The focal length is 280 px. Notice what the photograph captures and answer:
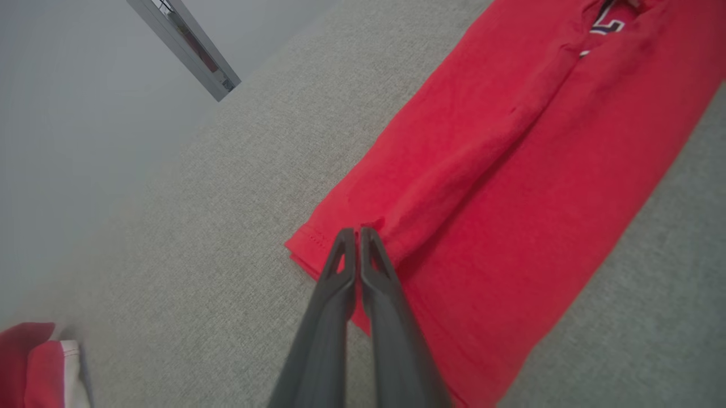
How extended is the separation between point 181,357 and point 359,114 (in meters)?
0.20

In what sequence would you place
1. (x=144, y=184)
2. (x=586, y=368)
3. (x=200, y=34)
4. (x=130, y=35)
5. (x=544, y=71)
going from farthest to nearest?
(x=200, y=34) > (x=130, y=35) > (x=144, y=184) > (x=544, y=71) > (x=586, y=368)

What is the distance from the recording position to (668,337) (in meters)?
0.11

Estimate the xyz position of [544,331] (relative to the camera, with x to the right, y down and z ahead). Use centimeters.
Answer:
(7.8, 5.0, 11.7)

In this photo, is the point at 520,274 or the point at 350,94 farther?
the point at 350,94

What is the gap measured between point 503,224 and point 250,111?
25.3 centimetres

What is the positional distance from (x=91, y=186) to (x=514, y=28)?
69.0 centimetres

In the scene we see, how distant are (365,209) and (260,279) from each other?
3.01 inches

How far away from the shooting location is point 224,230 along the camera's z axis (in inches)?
7.77

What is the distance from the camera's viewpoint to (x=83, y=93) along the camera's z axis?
0.43m

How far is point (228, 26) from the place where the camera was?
525 millimetres

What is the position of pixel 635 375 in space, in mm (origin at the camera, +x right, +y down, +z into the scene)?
(110, 65, 106)

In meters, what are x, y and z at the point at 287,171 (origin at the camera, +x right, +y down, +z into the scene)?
(-0.057, -0.032, 0.205)

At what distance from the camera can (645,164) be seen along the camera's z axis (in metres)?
0.13

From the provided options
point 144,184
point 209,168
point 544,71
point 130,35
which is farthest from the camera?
point 130,35

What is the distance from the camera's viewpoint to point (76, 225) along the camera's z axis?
0.51 meters

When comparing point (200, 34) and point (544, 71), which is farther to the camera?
point (200, 34)

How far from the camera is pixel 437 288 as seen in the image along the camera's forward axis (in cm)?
13.3

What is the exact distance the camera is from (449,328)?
0.409 ft

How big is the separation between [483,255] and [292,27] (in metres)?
0.67

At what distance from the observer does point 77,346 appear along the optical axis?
0.633ft

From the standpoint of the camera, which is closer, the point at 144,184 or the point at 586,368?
the point at 586,368

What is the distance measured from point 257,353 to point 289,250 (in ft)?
0.19
